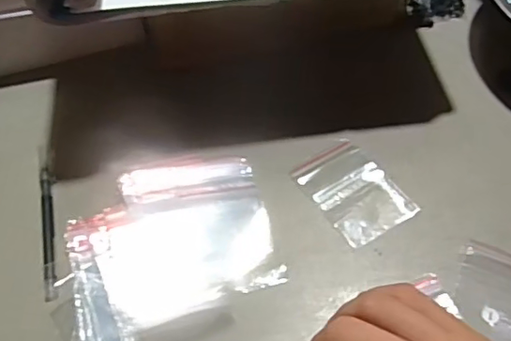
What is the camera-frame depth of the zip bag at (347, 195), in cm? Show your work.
Edges: (321, 153), (387, 232)
Physical size parallel to the image plane: about 7.9 cm
Apparent size = sqrt((387 - 321)^2 + (232 - 153)^2) = 103 px
Focal length: about 550 px
Distance = focal length * physical size / apparent size = 550 * 7.9 / 103 = 42.2 cm
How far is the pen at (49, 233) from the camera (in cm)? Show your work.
Edges: (44, 147), (50, 301)
Physical size parallel to the image plane: about 12.0 cm
Apparent size = sqrt((50 - 44)^2 + (301 - 147)^2) = 154 px
Distance = focal length * physical size / apparent size = 550 * 12.0 / 154 = 42.9 cm
